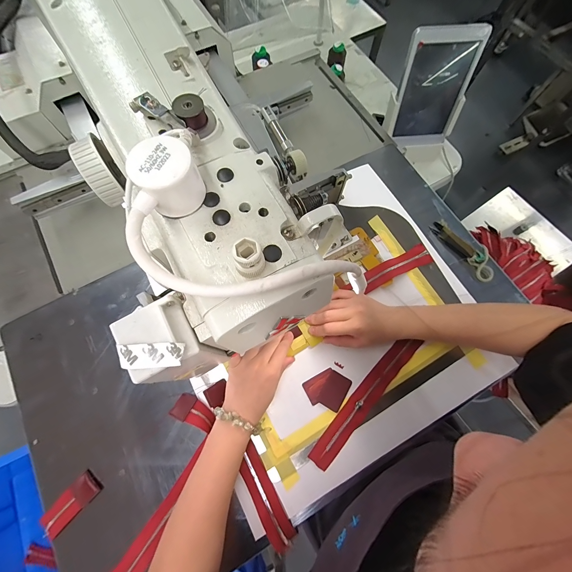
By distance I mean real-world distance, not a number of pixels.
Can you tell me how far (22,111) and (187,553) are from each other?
2.425 feet

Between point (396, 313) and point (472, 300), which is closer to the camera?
point (396, 313)

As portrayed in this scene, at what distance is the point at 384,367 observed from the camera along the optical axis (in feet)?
1.328

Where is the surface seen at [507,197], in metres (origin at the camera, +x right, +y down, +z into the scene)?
(0.690, -0.277, 0.817)

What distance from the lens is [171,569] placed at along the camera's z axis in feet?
0.863

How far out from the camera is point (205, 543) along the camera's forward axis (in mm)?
284

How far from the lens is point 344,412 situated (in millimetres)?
382

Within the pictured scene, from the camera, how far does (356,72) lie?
0.783m

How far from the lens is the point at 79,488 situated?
0.347 m

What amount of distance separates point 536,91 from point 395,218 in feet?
7.450

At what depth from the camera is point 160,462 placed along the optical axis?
36.2 cm

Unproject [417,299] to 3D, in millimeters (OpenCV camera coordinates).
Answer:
(220, 22, 436)

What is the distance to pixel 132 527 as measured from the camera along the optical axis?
345 mm

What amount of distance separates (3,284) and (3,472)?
1.790 feet

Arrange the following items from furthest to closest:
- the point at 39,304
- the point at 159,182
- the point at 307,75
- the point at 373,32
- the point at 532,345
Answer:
the point at 373,32 > the point at 307,75 > the point at 39,304 > the point at 532,345 > the point at 159,182

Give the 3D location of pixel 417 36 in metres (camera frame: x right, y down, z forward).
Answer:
(0.248, -0.471, 0.493)

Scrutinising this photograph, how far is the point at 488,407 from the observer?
2.854 feet

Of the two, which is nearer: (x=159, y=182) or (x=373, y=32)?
(x=159, y=182)

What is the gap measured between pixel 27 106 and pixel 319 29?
786 mm

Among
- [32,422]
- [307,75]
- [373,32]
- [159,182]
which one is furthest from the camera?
[373,32]

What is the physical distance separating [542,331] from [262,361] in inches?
14.09

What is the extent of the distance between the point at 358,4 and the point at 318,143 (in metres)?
1.424
